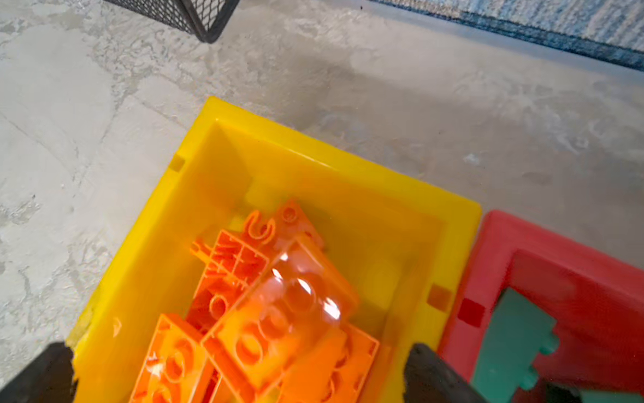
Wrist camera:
1. How far into the scene is the spot at (x=51, y=328), counting from the camera?
about 21.5 centimetres
2. Of the spot at (x=571, y=10) and the spot at (x=199, y=214), which sits deeper in the scene?
the spot at (x=571, y=10)
3. Identify whichever of the spot at (x=566, y=270) and the spot at (x=612, y=3) lies farther from the camera.
the spot at (x=612, y=3)
4. Is it the spot at (x=507, y=58) or the spot at (x=190, y=254) that's closer to the camera?
the spot at (x=190, y=254)
5. Distance between the spot at (x=51, y=328) and the spot at (x=612, y=3) please
about 37.8 centimetres
6. how far away is the spot at (x=190, y=254) from the spot at (x=571, y=10)
about 25.8 centimetres
7. In three-dimensional space, how far apart are the spot at (x=199, y=214) and the spot at (x=507, y=58)?
about 20.5 centimetres
